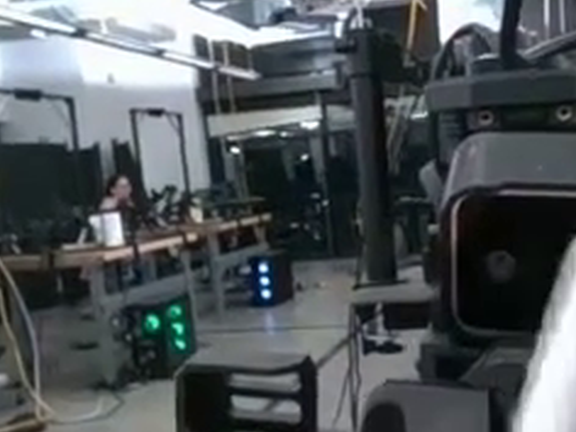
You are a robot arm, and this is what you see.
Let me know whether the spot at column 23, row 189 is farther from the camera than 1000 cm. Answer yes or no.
No

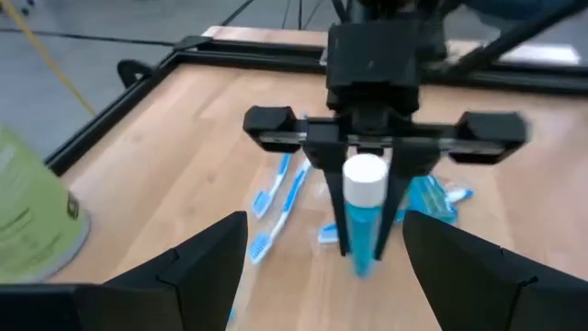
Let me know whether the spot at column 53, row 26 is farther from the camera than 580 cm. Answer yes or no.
No

